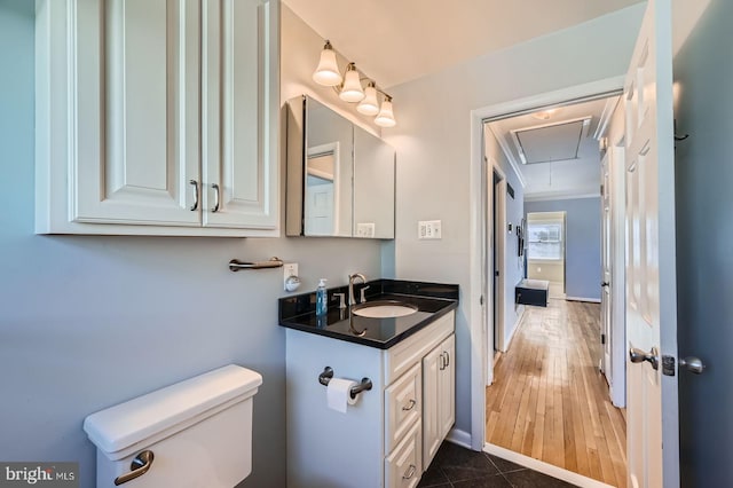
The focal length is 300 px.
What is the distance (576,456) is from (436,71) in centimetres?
253

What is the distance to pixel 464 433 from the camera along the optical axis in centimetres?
190

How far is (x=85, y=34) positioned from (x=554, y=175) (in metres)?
5.74

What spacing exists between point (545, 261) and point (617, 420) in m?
5.75

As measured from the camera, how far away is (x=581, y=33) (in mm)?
1568

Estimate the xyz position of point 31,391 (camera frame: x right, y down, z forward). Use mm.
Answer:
(-854, 375, 764)

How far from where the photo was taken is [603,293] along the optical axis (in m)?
2.91

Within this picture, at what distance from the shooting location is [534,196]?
6.92 metres

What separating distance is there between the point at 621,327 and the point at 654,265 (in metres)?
1.77

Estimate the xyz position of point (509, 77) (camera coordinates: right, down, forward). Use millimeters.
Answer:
(841, -983, 1767)

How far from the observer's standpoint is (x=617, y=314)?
229cm

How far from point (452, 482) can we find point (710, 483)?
1024 mm

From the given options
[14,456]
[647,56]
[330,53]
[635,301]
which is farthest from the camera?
[330,53]

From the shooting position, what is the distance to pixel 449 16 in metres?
1.50

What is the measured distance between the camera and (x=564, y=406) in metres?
2.33

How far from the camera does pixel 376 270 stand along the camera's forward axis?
215 cm

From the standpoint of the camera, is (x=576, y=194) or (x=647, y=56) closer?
(x=647, y=56)

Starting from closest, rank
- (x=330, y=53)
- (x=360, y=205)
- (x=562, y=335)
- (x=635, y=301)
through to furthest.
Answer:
(x=635, y=301) < (x=330, y=53) < (x=360, y=205) < (x=562, y=335)

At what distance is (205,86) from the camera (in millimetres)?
929

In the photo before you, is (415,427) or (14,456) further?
(415,427)

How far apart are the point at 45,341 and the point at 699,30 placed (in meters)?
2.25

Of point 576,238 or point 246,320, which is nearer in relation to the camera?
point 246,320

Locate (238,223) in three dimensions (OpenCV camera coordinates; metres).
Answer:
(-0.43, -0.07, 1.01)
